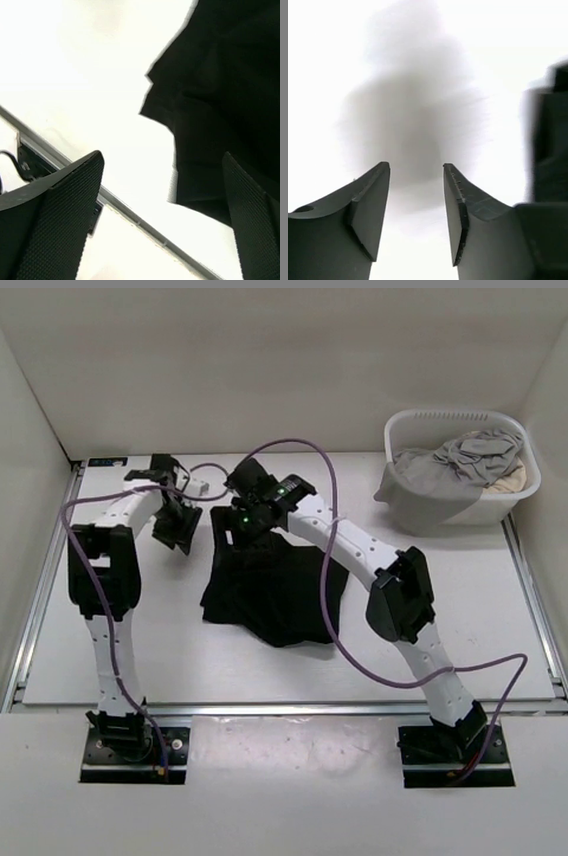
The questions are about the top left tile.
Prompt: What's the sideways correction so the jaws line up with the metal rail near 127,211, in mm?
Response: 69 mm left

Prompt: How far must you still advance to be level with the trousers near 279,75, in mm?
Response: 79 mm

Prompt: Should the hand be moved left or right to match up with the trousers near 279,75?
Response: right

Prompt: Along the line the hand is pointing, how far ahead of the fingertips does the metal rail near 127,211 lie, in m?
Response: 0.074 m

